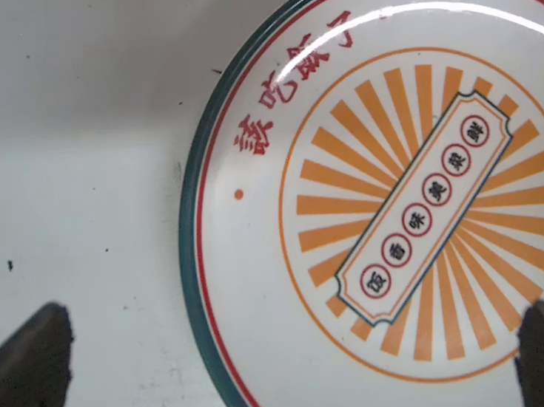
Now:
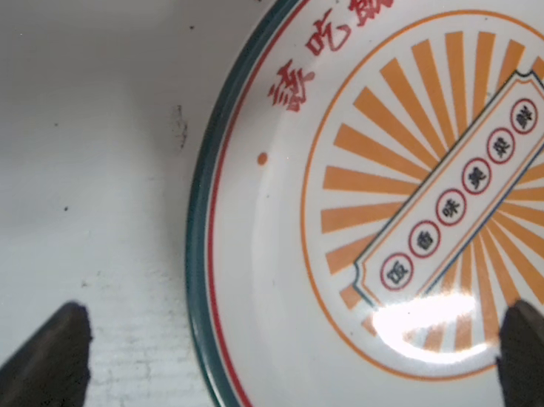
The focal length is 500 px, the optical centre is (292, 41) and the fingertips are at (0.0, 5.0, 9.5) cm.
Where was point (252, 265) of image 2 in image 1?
[242, 283]
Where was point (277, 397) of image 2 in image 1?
[283, 399]
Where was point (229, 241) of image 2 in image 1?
[219, 264]
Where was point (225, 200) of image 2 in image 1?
[210, 230]
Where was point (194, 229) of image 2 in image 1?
[185, 255]
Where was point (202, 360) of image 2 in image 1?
[208, 365]
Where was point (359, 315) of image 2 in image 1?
[347, 322]
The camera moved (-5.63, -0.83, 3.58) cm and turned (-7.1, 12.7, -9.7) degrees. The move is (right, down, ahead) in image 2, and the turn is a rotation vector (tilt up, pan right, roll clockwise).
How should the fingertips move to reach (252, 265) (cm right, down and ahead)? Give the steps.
In image 1: (242, 283)
Lens distortion: small
Corrected for the turn = (242, 283) rotated by (7.1, -12.7, 9.7) degrees = (95, 201)
Disparity in x = 95 - 252 = -157 px
Pixels from centre = 95 - 292 = -197 px
Depth = (focal length * move right - pixels from centre * move ahead) / disparity = (500 * (-5.63) - (-197) * 3.58) / (-157) = (-2815 - (-705.26)) / (-157) = -2109.74 / (-157) = 13.4 cm
Right of the camera ≈ -1.1 cm
Down from the camera ≈ 5.7 cm
Offset = (right, down, depth) - fingertips = (-1.1, 5.7, 13.4) - (0.0, 5.0, 9.5) = (-1.1, 0.7, 3.9) cm
Between the fingers? no
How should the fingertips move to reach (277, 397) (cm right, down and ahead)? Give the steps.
In image 1: (283, 399)
Lens distortion: small
Corrected for the turn = (283, 399) rotated by (7.1, -12.7, 9.7) degrees = (121, 309)
Disparity in x = 121 - 277 = -156 px
Pixels from centre = 121 - 292 = -171 px
Depth = (focal length * move right - pixels from centre * move ahead) / disparity = (500 * (-5.63) - (-171) * 3.58) / (-156) = (-2815 - (-612.18)) / (-156) = -2202.82 / (-156) = 14.1 cm
Right of the camera ≈ -0.4 cm
Down from the camera ≈ 9.4 cm
Offset = (right, down, depth) - fingertips = (-0.4, 9.4, 14.1) - (0.0, 5.0, 9.5) = (-0.4, 4.4, 4.6) cm
Between the fingers? no
